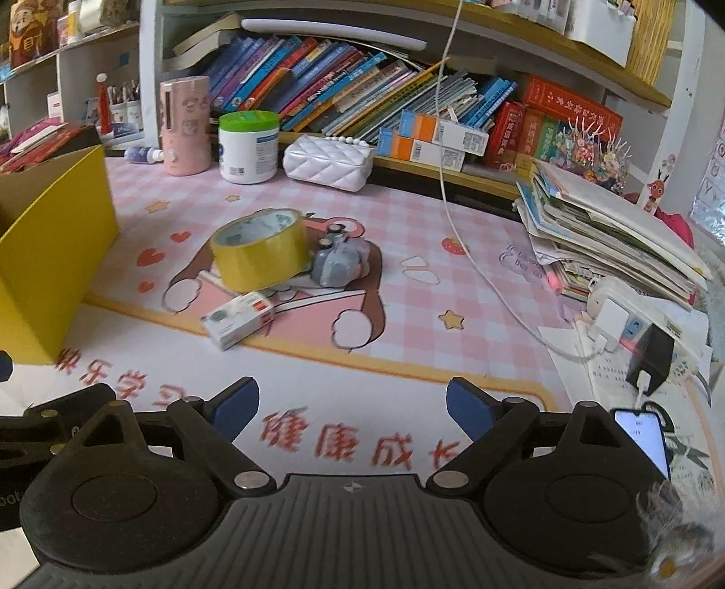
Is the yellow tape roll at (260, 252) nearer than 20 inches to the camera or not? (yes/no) Yes
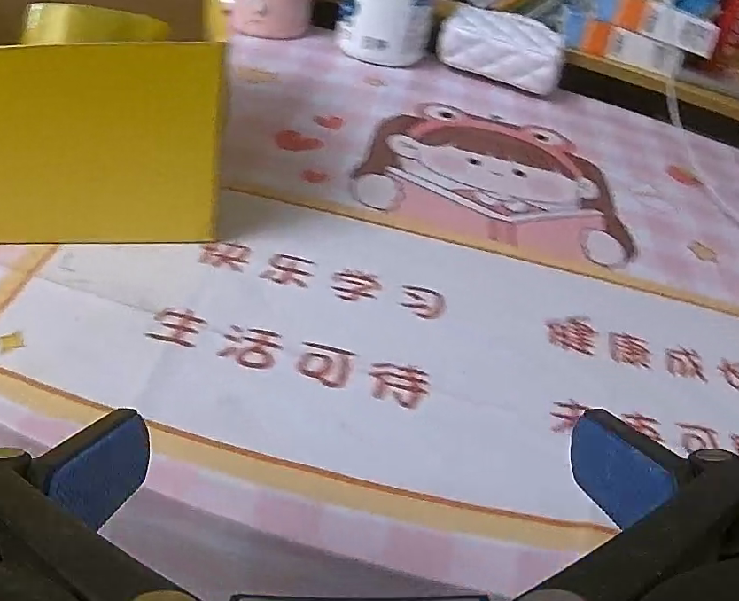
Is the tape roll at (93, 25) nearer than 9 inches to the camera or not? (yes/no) No
